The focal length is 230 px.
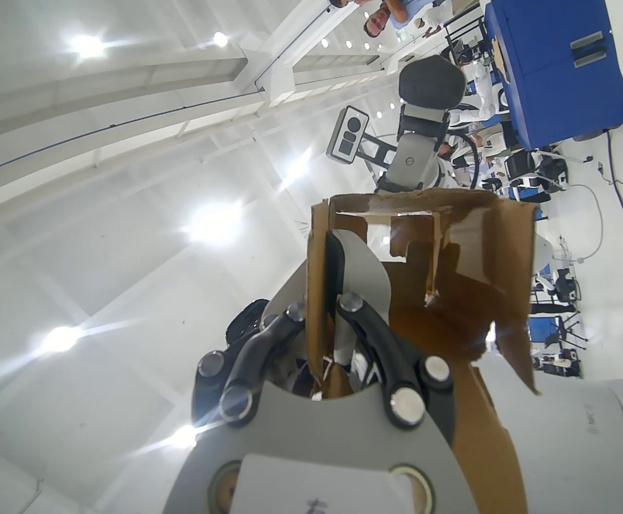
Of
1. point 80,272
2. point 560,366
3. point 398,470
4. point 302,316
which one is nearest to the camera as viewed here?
point 398,470

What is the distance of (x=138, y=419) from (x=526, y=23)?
514.5 cm

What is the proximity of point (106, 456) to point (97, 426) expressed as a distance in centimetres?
43.7

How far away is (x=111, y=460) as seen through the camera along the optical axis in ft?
8.515

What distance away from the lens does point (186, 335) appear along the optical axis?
11.039 feet

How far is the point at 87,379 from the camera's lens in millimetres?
2650

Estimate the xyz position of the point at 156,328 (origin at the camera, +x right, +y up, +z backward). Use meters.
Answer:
(-2.459, -1.262, -3.181)

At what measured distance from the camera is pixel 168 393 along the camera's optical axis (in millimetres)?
3108

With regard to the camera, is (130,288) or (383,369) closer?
(383,369)

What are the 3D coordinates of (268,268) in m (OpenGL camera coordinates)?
(-1.006, -0.487, -4.213)

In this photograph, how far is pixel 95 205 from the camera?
2.958 meters

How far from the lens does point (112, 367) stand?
2823 millimetres

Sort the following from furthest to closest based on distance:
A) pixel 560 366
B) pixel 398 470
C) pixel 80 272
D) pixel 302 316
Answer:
pixel 560 366, pixel 80 272, pixel 302 316, pixel 398 470

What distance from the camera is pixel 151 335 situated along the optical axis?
313.1 centimetres

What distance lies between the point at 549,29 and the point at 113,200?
4506 mm

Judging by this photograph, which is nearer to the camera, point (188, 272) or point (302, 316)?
point (302, 316)

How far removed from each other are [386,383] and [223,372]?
0.050 meters

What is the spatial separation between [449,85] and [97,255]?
4.232 metres

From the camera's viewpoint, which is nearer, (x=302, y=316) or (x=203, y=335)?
(x=302, y=316)

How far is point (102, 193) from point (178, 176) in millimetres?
1067

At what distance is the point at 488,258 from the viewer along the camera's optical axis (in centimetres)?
12.8

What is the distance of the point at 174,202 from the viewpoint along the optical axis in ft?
11.639

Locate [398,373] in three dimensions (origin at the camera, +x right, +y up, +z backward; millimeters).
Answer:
(21, -37, -65)
